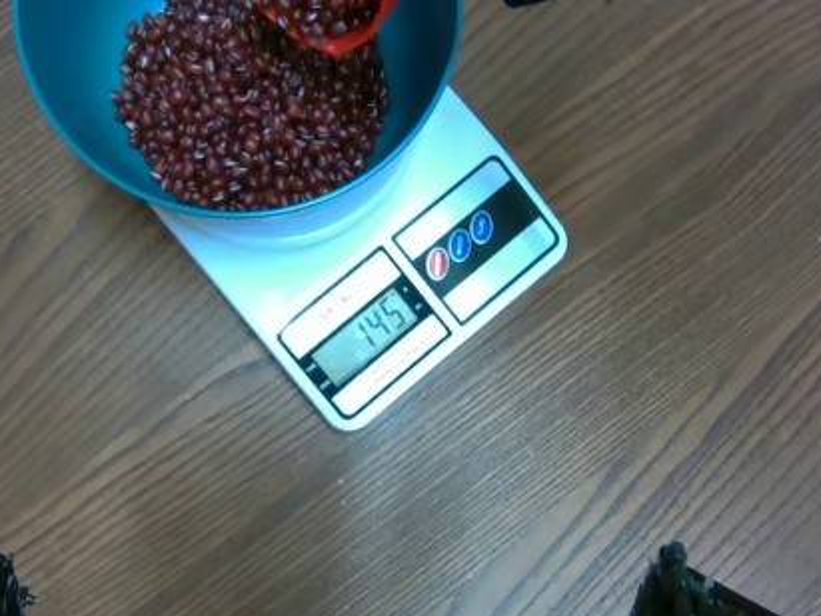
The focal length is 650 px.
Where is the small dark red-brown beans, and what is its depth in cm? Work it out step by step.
Position in the image: (236, 121)
Edges: (114, 106), (388, 106)
Size in pixels = 388 - 114 = 274 px
Real size: about 12.3 cm
Depth = focal length * real size / size in pixels = 650 * 12.3 / 274 = 29.2 cm
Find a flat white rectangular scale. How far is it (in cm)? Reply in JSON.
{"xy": [228, 271], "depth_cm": 30.9}
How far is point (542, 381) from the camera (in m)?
0.334
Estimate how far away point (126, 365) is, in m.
0.328
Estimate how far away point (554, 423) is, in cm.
33.3
